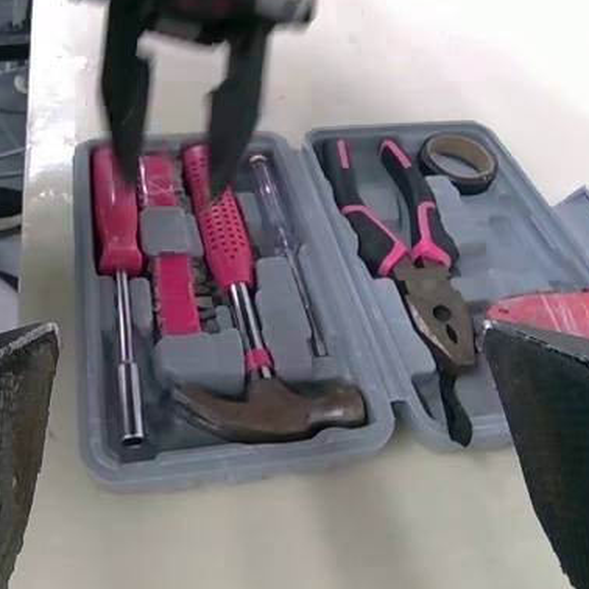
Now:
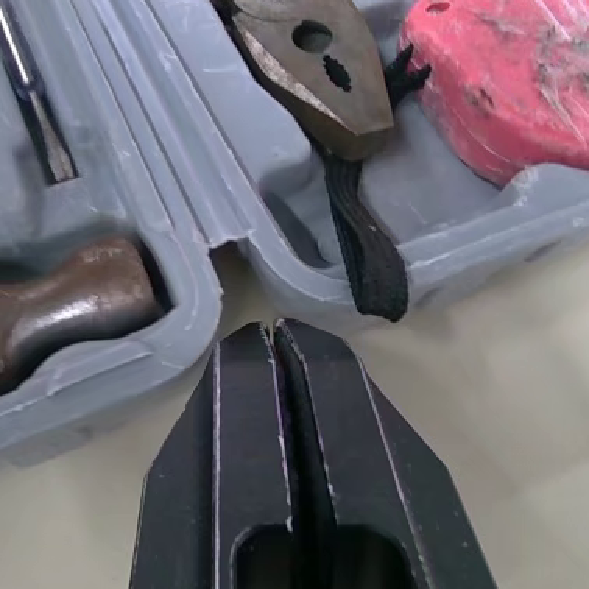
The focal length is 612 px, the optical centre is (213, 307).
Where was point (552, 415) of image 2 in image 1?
[530, 507]
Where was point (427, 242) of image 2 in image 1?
[482, 419]
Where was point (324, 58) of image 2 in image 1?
[446, 325]
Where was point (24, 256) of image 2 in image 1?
[306, 386]
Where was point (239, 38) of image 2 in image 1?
[408, 307]
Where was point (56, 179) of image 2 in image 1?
[319, 355]
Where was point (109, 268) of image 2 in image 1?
[348, 399]
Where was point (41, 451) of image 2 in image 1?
[310, 468]
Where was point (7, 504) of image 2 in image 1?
[289, 488]
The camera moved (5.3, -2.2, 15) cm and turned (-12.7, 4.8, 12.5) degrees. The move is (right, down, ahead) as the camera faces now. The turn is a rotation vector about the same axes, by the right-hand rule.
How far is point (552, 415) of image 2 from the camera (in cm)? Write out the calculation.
In image 1: (530, 507)
Lens distortion: small
With the camera's turn undone = (530, 507) rotated by (12.7, -4.8, -12.5) degrees = (477, 299)
Parallax in y = 299 - 415 = -116 px
Pixels from centre = 299 - 307 = -8 px
Depth = (focal length * move down - pixels from centre * move ahead) / parallax = (612 * (-2.2) - (-8) * 15) / (-116) = (-1346.4 - (-120)) / (-116) = -1226.4 / (-116) = 10.6 cm
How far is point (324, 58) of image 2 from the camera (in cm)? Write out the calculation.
In image 1: (446, 325)
Lens distortion: small
With the camera's turn undone = (446, 325) rotated by (12.7, -4.8, -12.5) degrees = (378, 144)
Parallax in y = 144 - 58 = 86 px
Pixels from centre = 144 - 307 = -163 px
Depth = (focal length * move down - pixels from centre * move ahead) / parallax = (612 * (-2.2) - (-163) * 15) / 86 = (-1346.4 - (-2445)) / 86 = 1098.6 / 86 = 12.8 cm
